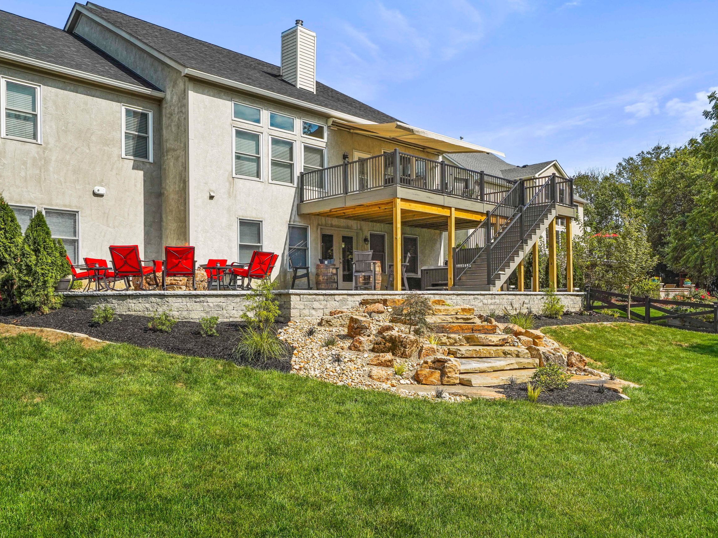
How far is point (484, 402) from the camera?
6342 millimetres

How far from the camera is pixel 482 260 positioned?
1481 centimetres

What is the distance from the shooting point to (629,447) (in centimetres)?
487

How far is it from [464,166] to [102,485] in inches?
1032

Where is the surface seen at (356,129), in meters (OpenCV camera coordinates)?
(-0.07, -4.30, 16.51)

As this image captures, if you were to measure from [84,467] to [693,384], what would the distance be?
8.83 m

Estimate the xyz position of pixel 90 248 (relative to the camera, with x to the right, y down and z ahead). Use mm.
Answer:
(-6136, -478, 12384)

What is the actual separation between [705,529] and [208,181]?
12.2 m

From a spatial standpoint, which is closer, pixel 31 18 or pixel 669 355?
pixel 669 355

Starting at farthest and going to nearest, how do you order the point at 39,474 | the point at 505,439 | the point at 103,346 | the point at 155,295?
the point at 155,295 > the point at 103,346 > the point at 505,439 > the point at 39,474

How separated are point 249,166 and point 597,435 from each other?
11326 millimetres

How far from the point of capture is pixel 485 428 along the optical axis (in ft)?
17.4

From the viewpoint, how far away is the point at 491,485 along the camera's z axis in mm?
3933

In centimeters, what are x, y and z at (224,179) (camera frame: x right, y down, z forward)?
(-340, -228, 1367)

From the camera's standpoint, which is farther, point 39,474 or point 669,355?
point 669,355

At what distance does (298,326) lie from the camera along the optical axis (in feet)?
31.8

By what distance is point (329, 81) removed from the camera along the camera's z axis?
19.9m

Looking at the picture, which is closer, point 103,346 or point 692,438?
point 692,438

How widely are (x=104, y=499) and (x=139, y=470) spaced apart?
1.45 ft

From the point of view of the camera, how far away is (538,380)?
7.21 meters

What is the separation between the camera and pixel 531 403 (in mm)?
6336

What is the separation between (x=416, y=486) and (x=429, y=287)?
1264 centimetres

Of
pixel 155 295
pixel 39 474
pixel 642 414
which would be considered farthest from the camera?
pixel 155 295
